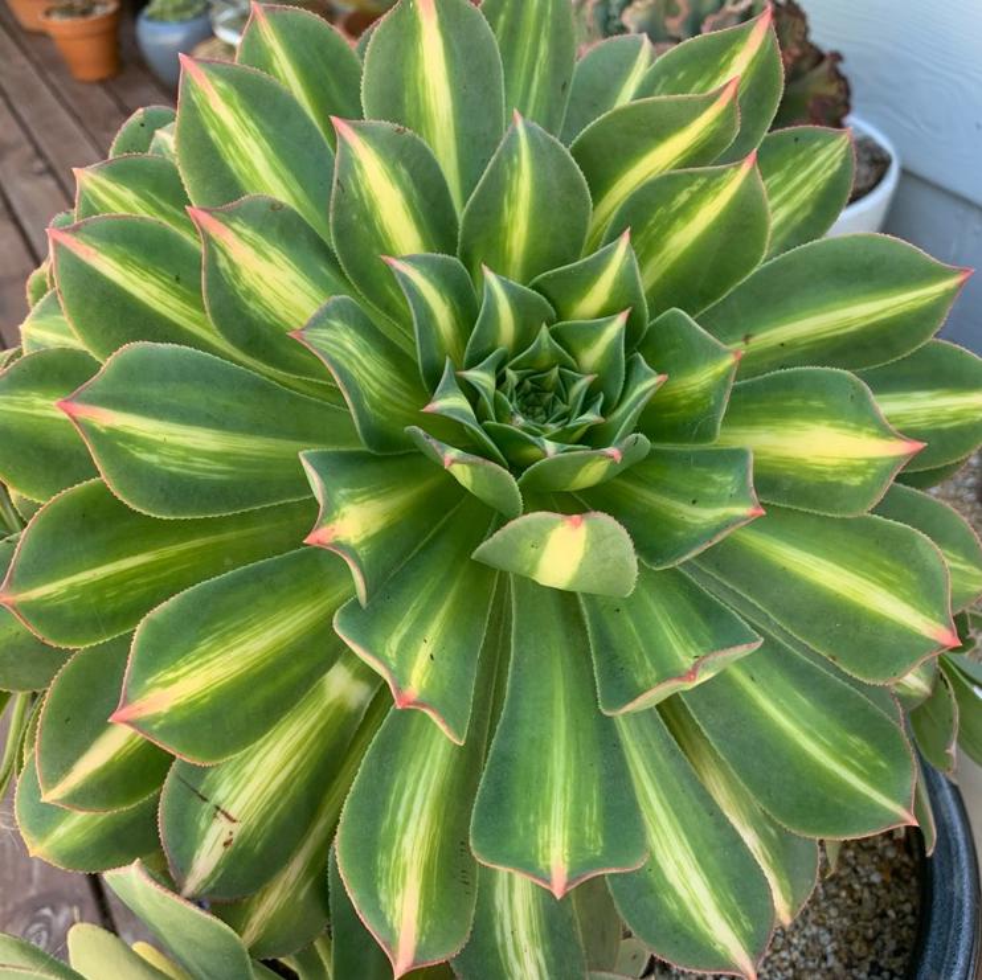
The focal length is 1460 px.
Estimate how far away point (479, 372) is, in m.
0.762
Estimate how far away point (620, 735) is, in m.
0.746
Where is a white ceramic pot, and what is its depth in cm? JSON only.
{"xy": [878, 196], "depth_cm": 130.7}
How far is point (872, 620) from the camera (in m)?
0.738
